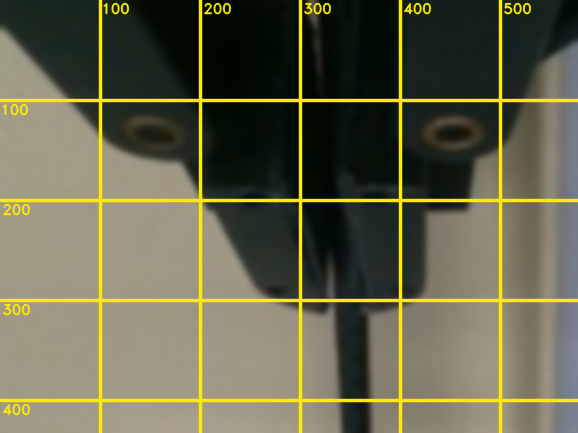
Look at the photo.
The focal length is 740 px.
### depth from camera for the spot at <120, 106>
0.071 m

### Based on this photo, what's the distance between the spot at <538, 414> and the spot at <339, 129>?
0.069 m

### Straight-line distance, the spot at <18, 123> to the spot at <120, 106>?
0.070 m

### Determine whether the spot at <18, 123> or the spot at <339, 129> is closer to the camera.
the spot at <339, 129>

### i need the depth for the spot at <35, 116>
0.133 m

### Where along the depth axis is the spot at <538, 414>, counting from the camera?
0.118 m

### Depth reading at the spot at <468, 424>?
0.138 m

